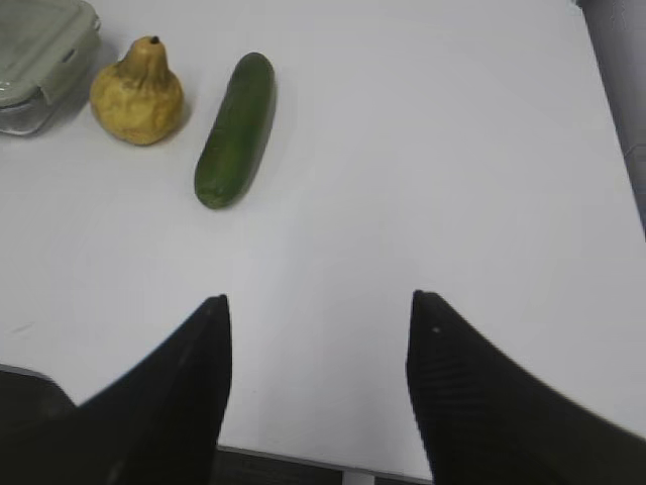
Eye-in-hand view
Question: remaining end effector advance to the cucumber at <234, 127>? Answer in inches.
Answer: 11.8 inches

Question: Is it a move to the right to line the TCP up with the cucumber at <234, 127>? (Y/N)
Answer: N

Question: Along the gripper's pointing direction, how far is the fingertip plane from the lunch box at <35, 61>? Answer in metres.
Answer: 0.313 metres

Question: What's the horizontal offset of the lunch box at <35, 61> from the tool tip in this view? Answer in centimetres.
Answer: 21.6 centimetres left

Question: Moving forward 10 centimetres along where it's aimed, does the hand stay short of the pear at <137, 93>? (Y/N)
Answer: Y

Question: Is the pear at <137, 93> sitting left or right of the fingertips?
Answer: left

